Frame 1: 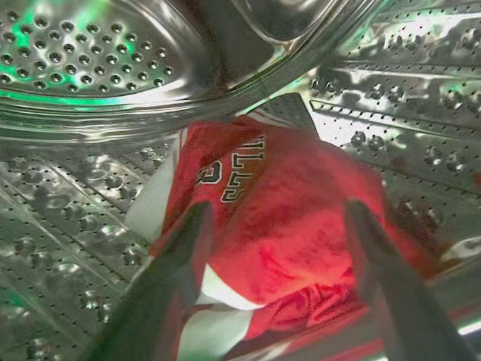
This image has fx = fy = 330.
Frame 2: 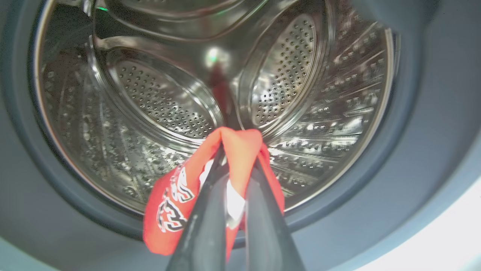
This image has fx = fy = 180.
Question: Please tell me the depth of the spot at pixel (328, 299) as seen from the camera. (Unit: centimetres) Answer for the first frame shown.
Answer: Around 16.8 centimeters.

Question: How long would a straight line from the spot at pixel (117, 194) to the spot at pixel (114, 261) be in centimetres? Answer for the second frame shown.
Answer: Around 7.8 centimeters.

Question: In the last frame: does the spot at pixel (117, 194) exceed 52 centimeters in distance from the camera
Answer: No.

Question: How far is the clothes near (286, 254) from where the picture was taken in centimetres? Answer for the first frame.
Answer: Around 16.2 centimeters.

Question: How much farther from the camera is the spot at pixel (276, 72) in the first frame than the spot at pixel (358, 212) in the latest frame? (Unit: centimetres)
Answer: 17.7 centimeters.

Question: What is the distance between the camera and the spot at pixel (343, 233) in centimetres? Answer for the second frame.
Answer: Around 20.1 centimeters.

